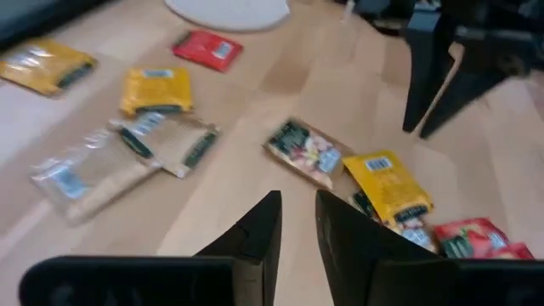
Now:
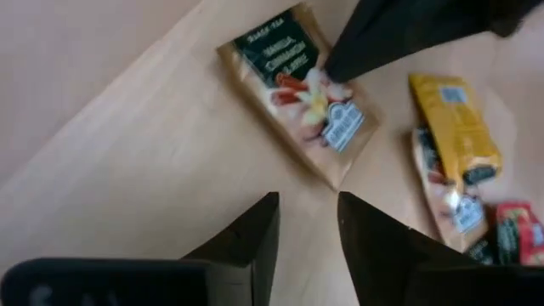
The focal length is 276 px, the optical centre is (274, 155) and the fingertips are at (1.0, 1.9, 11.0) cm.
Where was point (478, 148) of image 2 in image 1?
[406, 196]
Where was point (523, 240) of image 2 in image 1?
[476, 248]
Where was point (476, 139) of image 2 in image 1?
[404, 187]
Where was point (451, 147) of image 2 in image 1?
[380, 200]
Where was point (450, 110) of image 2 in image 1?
[377, 175]
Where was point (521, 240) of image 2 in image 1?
[474, 248]
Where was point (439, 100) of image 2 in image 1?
[366, 170]
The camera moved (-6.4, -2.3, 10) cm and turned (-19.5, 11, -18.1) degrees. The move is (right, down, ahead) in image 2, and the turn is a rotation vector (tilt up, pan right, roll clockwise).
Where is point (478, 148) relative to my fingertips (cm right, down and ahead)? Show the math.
Match in image 1: (406, 196)
Lens distortion: small
With the camera's turn undone = (406, 196) rotated by (19.5, -11, 18.1) degrees = (342, 131)
Parallax in x = 342 - 478 = -136 px
Pixels from centre = 342 - 274 = 68 px
Depth = (focal length × move right - pixels from centre × move ahead) / parallax = (276 × (-6.4) - 68 × 10) / (-136) = (-1766.4 - 680) / (-136) = -2446.4 / (-136) = 18.0 cm
Right of the camera ≈ 13.5 cm
Down from the camera ≈ -0.5 cm
From the fingertips = (right, down, depth) - fingertips = (13.5, -0.5, 18.0) - (1.0, 1.9, 11.0) = (12.5, -2.4, 7.0) cm
If I closed now, would that point be between the fingertips? no
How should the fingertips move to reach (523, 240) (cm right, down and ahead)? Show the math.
Match in image 1: (476, 248)
Lens distortion: small
With the camera's turn undone = (476, 248) rotated by (19.5, -11, 18.1) degrees = (375, 188)
Parallax in x = 375 - 523 = -148 px
Pixels from centre = 375 - 274 = 101 px
Depth = (focal length × move right - pixels from centre × move ahead) / parallax = (276 × (-6.4) - 101 × 10) / (-148) = (-1766.4 - 1010) / (-148) = -2776.4 / (-148) = 18.8 cm
Right of the camera ≈ 17.2 cm
Down from the camera ≈ 5.9 cm
From the fingertips = (right, down, depth) - fingertips = (17.2, 5.9, 18.8) - (1.0, 1.9, 11.0) = (16.2, 4.0, 7.8) cm
If I closed now, would that point be between the fingertips? no
